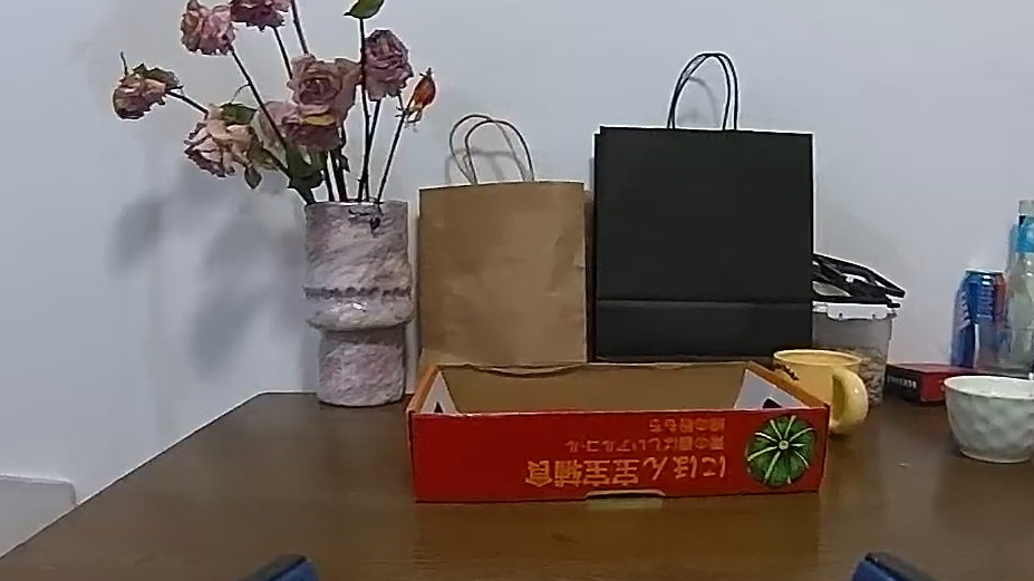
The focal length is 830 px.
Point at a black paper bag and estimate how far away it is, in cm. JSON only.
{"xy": [702, 243], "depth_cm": 94.2}
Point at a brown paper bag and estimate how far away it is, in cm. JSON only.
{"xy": [501, 271], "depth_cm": 98.8}
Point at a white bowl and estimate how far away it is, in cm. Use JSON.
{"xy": [1001, 418], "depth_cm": 70.0}
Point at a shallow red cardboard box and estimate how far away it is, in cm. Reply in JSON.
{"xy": [616, 466], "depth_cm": 63.1}
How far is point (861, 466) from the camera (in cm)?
72.7
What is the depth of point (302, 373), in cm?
106.8
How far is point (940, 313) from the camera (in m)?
1.07
